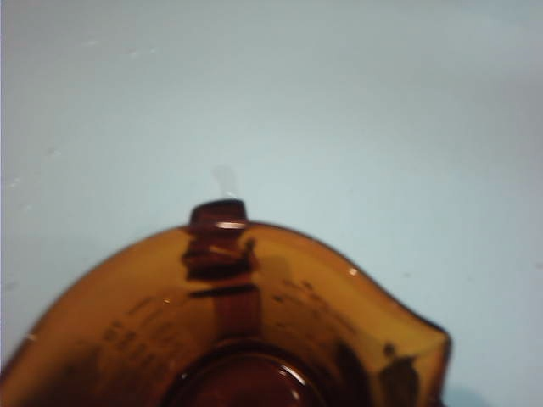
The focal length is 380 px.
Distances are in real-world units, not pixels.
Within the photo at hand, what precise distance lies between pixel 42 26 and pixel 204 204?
18.9 centimetres

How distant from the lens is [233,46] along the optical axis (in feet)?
0.730

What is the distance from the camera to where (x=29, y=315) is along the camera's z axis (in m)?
0.126

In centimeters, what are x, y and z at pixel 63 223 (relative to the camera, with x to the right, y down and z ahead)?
(-8.1, 0.8, 14.8)

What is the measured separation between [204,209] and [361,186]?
0.063m

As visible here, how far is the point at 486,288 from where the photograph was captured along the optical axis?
0.412ft

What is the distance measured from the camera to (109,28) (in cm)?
24.0

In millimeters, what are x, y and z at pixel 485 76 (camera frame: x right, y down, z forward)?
(106, -63, 196)

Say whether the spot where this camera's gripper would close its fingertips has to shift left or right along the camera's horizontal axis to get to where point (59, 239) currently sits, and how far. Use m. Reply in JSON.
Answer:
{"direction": "left", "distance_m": 0.071}

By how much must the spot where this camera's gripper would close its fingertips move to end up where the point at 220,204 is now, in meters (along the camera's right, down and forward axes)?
(-0.013, -0.036, 0.055)

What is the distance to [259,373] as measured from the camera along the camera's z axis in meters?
0.098

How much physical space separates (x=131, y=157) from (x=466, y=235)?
138mm

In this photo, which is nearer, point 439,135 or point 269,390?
point 269,390

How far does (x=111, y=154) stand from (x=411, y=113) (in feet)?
0.450

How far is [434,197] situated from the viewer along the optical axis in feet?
0.490

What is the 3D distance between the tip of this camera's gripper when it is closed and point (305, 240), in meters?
0.053

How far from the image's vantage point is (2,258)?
13.9 cm

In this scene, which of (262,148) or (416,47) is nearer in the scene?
(262,148)

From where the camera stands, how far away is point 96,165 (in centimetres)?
16.6

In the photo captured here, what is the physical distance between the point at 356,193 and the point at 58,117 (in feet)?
0.480

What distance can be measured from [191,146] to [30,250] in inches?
2.90

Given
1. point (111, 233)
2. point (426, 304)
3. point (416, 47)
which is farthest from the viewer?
point (416, 47)

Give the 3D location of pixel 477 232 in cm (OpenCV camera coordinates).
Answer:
(7.2, 1.1, 13.9)

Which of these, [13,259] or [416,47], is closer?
[13,259]

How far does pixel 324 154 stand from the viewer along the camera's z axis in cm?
16.6

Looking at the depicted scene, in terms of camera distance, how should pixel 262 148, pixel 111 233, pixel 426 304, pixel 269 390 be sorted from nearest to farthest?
pixel 269 390, pixel 426 304, pixel 111 233, pixel 262 148
